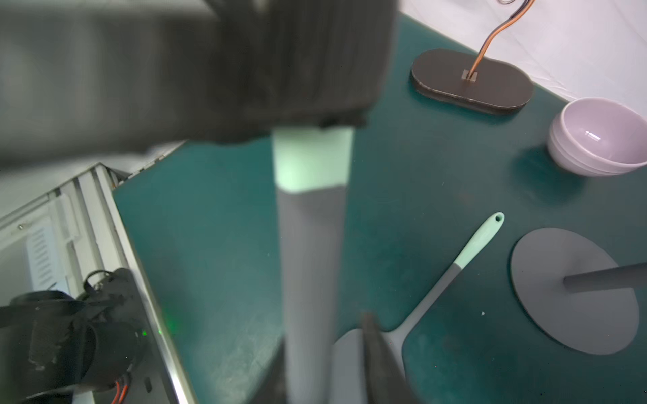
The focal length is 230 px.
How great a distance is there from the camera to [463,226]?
33.5cm

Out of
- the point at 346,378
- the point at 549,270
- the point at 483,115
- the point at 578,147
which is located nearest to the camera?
the point at 346,378

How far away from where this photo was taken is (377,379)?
2.46 inches

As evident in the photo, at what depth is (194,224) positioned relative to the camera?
355 mm

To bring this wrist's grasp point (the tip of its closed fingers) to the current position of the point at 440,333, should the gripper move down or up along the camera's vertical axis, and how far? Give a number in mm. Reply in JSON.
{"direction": "down", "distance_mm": 105}

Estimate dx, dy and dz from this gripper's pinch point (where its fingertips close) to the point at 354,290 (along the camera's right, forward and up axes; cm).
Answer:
(3.2, 20.8, -6.5)

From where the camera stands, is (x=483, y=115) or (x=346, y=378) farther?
(x=483, y=115)

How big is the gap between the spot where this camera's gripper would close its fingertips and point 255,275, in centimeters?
25.1

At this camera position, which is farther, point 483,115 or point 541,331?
point 483,115

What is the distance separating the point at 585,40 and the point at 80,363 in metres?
0.786

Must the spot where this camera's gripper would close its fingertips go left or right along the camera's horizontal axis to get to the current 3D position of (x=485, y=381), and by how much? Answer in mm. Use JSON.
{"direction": "right", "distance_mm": 174}

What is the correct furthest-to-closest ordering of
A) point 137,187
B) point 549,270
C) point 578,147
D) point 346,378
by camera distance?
point 137,187 > point 578,147 > point 549,270 > point 346,378

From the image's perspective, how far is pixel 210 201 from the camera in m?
0.372

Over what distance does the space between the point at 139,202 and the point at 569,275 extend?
0.642m

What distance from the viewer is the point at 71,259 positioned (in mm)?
341

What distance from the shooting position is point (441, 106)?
1.442 feet

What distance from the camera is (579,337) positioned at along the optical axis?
0.267 m

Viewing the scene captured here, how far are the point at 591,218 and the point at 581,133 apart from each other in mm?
126

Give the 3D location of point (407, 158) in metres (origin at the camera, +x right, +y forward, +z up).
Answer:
(0.133, 0.392, 0.063)

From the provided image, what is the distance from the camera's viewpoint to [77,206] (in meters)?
0.380

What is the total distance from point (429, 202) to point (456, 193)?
0.153 ft

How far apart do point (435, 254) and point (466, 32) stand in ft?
1.653

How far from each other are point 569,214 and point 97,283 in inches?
26.98

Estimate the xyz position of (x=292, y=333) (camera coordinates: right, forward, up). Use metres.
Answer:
(-0.009, 0.054, -0.030)

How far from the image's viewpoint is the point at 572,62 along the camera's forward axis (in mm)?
414

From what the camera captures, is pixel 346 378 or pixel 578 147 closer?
pixel 346 378

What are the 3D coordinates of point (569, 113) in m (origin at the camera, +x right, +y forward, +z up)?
(0.366, 0.346, 0.119)
